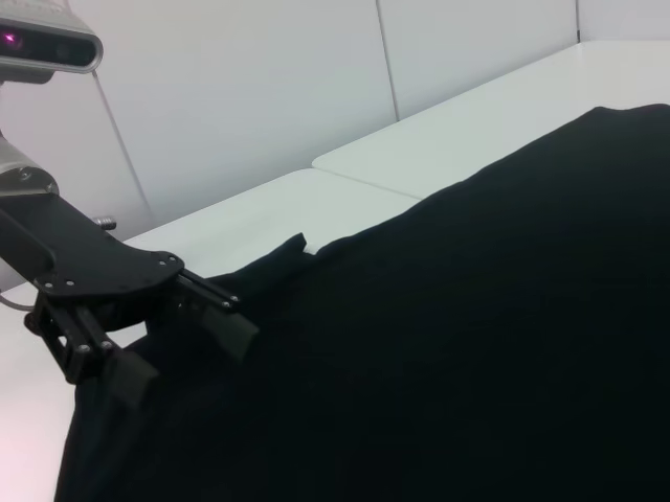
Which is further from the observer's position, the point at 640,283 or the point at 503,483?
the point at 640,283

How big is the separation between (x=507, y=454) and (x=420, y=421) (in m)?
0.054

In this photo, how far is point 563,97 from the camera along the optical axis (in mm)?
885

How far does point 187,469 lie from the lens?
1.230 ft

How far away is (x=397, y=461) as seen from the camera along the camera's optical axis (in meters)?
0.346

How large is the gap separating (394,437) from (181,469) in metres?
0.127

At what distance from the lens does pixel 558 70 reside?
1.020 m

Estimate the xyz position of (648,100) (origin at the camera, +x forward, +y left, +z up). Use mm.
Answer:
(785, -376, 186)

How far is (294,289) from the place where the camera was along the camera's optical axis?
21.59 inches

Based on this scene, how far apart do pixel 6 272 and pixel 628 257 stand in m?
0.643

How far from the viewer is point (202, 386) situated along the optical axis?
0.449m

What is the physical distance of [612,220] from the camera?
1.751 feet

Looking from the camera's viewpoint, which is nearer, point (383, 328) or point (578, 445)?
point (578, 445)

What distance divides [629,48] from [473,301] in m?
0.763

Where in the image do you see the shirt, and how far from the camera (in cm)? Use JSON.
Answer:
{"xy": [472, 345], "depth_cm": 42.0}

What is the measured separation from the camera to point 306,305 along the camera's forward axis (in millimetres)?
517

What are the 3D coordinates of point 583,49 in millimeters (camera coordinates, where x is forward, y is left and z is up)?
(1101, -415, 349)

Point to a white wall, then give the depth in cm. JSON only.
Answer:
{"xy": [262, 94], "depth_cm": 86.5}
